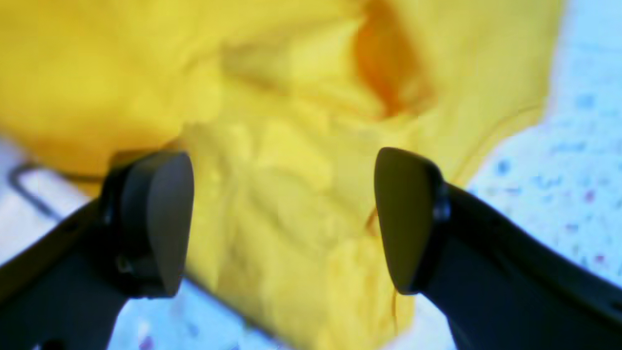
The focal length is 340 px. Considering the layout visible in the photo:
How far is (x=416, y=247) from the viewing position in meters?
0.087

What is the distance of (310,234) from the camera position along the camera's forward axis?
0.690 feet

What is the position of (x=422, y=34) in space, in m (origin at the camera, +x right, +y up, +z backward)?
(0.075, 0.096, -0.244)

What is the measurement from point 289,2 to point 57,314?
189mm

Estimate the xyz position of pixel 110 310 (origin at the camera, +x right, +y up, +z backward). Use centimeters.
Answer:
(-4.6, -3.1, -7.4)

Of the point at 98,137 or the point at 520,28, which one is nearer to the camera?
the point at 98,137

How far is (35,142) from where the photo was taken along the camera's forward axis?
5.66 inches

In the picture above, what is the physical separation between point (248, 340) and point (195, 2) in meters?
0.189

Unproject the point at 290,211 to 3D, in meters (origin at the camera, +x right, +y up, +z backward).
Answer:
(-0.012, -0.022, -0.204)

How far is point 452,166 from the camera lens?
10.27 inches

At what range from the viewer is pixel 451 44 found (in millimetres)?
256

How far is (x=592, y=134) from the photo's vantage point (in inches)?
13.34

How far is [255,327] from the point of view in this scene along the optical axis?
19.8 cm

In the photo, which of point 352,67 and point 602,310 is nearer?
point 602,310

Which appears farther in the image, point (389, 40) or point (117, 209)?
point (389, 40)

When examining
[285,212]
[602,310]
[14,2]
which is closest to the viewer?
[602,310]

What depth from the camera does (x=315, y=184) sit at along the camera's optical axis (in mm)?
211

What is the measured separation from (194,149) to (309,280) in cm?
10.6

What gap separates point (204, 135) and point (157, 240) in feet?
0.352

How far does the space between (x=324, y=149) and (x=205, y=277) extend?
0.102 metres

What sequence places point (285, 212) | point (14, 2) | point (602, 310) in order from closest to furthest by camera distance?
point (602, 310)
point (14, 2)
point (285, 212)

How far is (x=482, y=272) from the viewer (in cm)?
7.2

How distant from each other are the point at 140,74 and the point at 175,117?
26 mm
